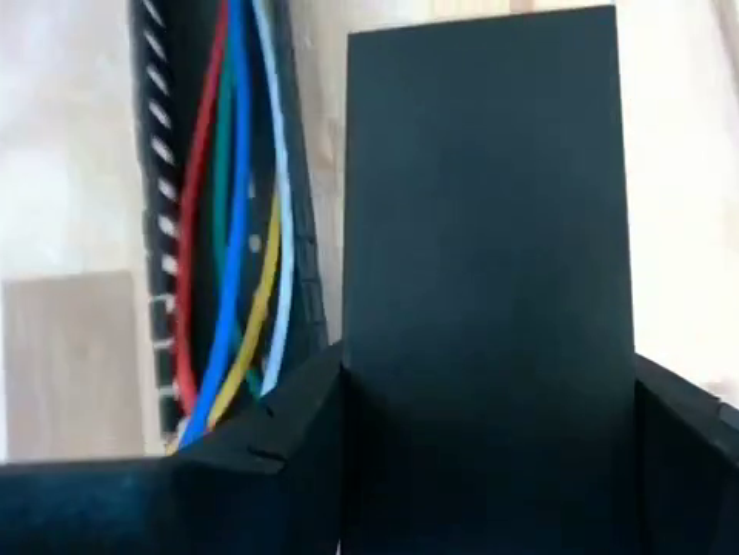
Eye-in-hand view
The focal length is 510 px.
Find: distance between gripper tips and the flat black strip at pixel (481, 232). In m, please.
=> 0.038 metres
